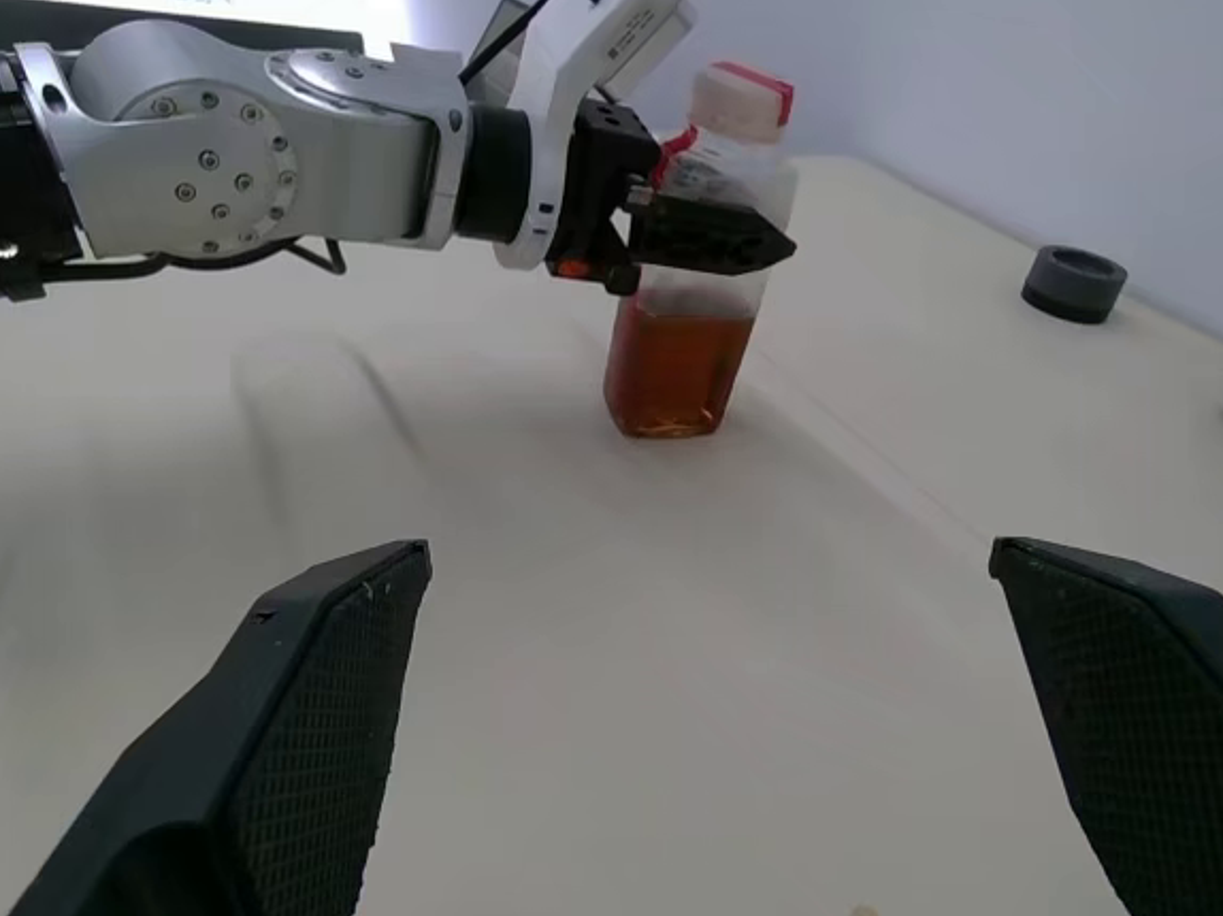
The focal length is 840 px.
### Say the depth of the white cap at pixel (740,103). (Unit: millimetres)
The camera is 322 millimetres from the white cap at pixel (740,103).

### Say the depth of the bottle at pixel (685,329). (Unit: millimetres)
The camera is 376 millimetres from the bottle at pixel (685,329).

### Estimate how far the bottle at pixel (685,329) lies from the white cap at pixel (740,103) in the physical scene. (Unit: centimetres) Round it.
Somewhere around 10 centimetres.

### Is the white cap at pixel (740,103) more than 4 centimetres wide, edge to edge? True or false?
false

